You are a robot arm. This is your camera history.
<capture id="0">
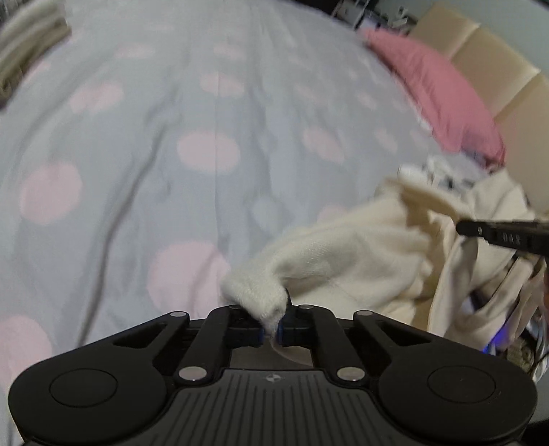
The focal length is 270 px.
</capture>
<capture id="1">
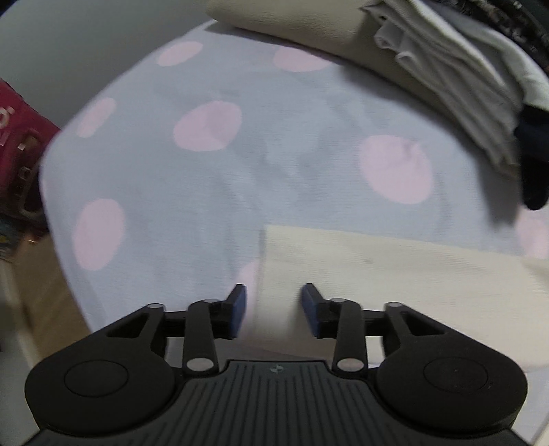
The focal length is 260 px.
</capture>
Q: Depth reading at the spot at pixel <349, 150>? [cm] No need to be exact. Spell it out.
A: twenty centimetres
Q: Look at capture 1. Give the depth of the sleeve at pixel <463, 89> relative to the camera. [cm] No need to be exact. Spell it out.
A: sixteen centimetres
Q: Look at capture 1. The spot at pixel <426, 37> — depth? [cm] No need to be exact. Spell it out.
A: fifteen centimetres
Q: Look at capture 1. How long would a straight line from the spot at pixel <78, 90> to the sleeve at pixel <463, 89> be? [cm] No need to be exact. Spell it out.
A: eighty-eight centimetres
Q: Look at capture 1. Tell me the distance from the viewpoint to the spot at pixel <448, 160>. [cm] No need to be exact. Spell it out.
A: nineteen centimetres
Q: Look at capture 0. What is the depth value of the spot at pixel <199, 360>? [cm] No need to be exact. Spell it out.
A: six centimetres
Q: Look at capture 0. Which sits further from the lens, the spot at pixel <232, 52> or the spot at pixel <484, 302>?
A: the spot at pixel <232, 52>
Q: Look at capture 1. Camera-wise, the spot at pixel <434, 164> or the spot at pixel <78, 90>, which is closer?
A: the spot at pixel <434, 164>
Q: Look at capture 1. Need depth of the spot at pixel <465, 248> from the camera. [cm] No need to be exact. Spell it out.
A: seventeen centimetres
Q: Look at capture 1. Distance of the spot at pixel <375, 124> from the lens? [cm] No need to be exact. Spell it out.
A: twenty-one centimetres
